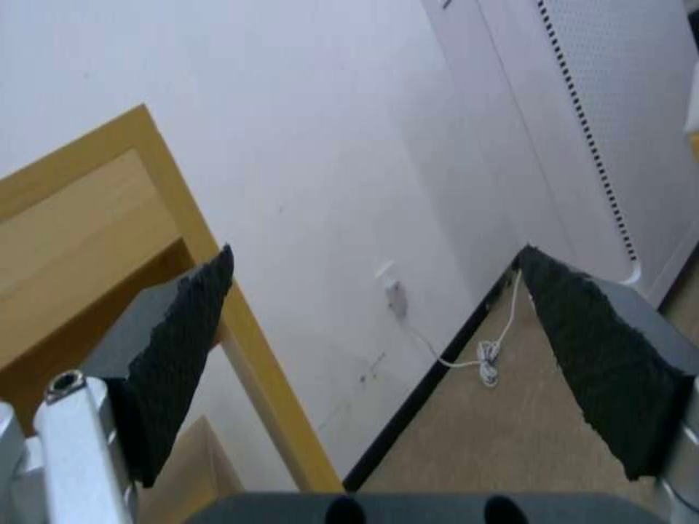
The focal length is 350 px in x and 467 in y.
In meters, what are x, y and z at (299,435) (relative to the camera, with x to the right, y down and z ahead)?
(-0.054, 0.138, 0.367)

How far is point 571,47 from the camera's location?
0.77 meters

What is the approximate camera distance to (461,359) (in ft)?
4.22

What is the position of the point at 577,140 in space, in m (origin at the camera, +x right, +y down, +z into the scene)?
(0.511, -0.203, 0.788)

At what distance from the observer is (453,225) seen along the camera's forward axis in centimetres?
136.9

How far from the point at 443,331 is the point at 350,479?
513 mm

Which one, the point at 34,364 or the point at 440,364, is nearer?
the point at 34,364

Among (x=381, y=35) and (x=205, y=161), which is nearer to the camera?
(x=205, y=161)

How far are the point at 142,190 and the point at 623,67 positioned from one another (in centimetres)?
103.5

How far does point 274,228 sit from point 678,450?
105.2cm

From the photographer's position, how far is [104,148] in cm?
30.8

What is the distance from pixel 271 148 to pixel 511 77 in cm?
68.3

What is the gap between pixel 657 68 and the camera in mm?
892

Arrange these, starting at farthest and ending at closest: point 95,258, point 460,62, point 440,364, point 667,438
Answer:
point 440,364 > point 460,62 > point 95,258 > point 667,438

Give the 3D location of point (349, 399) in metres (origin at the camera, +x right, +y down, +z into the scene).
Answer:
(-0.005, 0.337, 1.135)

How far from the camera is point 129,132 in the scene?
0.32 metres

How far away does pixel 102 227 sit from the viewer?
30.3 centimetres

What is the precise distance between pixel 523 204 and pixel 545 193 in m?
0.07

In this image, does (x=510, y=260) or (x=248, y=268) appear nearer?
(x=248, y=268)

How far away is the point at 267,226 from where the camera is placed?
1.07 meters

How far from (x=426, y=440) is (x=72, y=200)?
1030mm

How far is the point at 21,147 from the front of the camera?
0.83m

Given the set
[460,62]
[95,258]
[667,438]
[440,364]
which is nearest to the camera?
[667,438]
